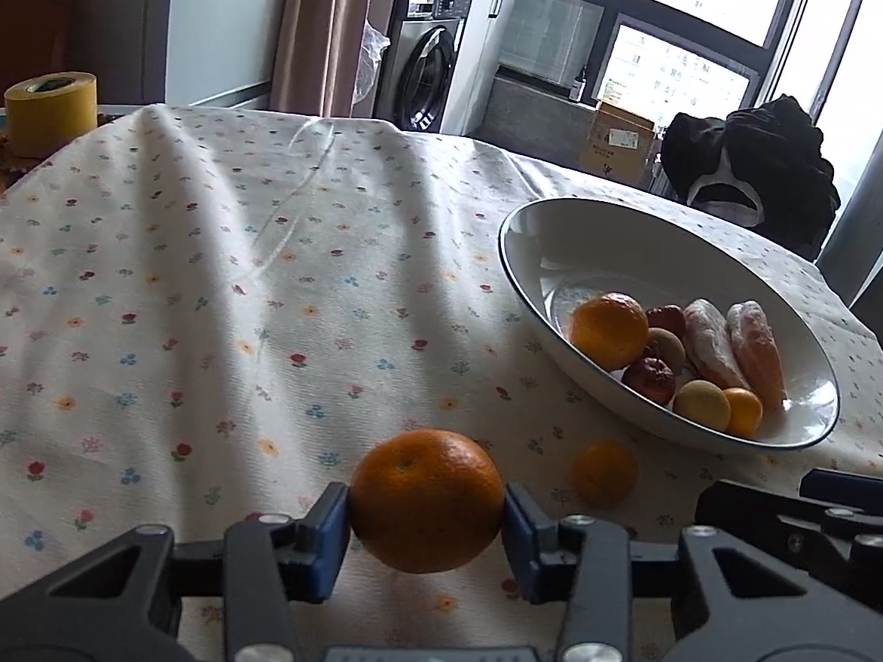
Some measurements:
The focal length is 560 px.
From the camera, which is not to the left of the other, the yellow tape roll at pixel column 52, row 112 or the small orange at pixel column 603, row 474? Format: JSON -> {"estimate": "the small orange"}
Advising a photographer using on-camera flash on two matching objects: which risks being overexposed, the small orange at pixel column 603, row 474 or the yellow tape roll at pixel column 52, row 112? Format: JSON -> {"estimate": "the small orange"}
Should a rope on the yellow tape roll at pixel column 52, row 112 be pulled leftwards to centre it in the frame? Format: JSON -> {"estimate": "no"}
